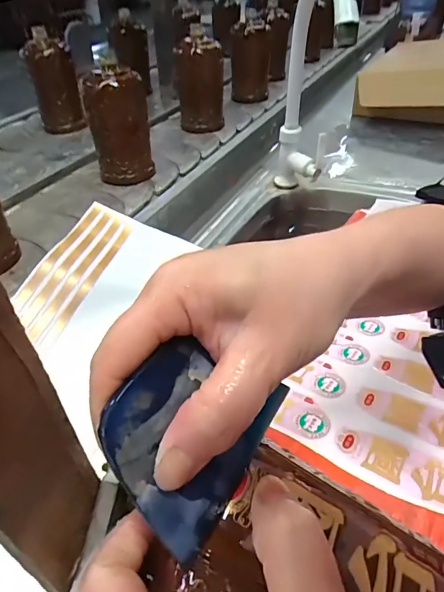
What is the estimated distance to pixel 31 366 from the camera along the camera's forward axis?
138 mm

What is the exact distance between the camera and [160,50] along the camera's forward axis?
879 mm

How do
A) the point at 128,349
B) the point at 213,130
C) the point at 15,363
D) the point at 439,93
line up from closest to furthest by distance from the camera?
the point at 15,363 < the point at 128,349 < the point at 213,130 < the point at 439,93

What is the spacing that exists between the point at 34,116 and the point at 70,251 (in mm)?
538

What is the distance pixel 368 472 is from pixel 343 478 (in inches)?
0.79

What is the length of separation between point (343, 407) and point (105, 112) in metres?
0.506

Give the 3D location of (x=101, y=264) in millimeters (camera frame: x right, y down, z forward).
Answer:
(-136, -35, 470)

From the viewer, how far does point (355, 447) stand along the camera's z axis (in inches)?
12.52

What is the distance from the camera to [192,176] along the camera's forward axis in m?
0.642

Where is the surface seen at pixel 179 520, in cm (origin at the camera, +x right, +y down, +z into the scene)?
(-1.5, 8.1, 15.0)

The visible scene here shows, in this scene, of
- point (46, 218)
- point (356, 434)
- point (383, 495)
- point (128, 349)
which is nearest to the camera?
point (128, 349)

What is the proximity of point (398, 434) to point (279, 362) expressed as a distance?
22.1 cm

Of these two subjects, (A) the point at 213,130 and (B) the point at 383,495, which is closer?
(B) the point at 383,495

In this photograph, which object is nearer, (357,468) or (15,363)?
(15,363)

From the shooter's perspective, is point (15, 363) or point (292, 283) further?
point (292, 283)

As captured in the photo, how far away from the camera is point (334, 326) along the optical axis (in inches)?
6.66

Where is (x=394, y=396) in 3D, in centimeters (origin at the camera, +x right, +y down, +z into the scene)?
(14.6, 8.5, 35.2)

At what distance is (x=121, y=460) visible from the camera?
146 millimetres

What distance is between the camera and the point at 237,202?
2.156 ft

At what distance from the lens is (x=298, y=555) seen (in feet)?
0.416

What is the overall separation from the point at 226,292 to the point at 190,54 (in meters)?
0.723

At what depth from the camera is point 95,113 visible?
59.7 centimetres

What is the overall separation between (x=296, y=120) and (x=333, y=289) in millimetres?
520
